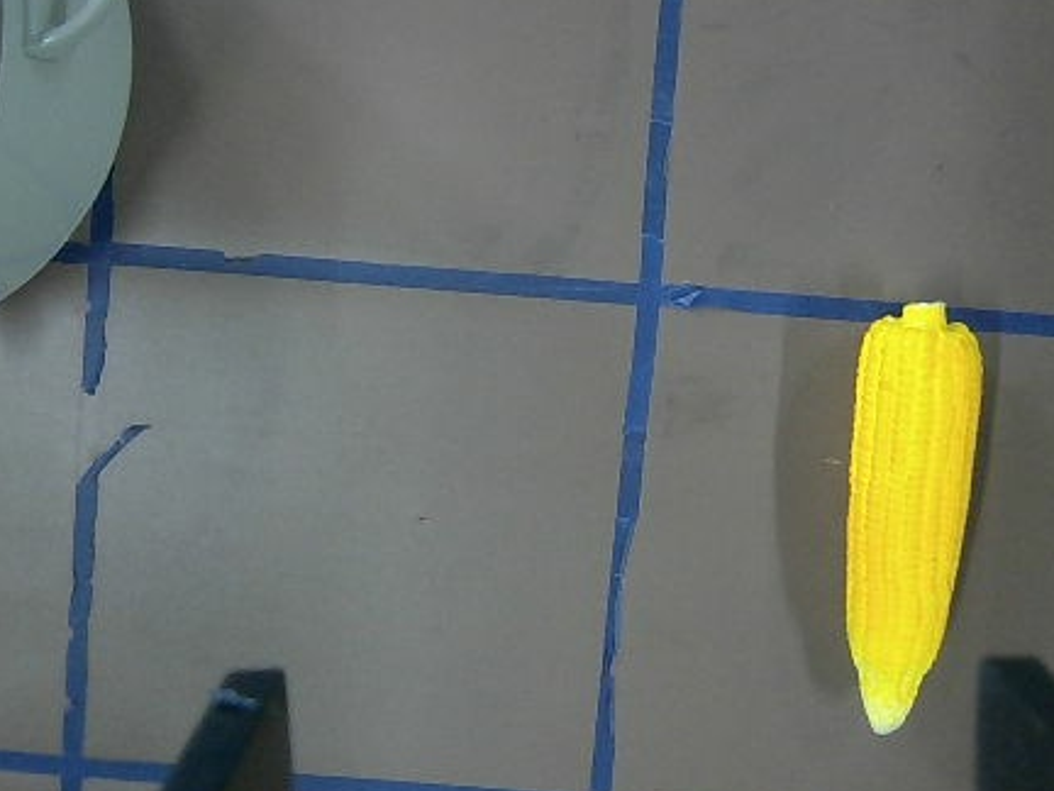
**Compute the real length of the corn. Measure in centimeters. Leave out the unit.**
18.3

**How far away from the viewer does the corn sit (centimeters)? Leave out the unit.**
46.1

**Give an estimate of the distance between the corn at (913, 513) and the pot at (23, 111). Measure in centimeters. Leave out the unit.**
36.6

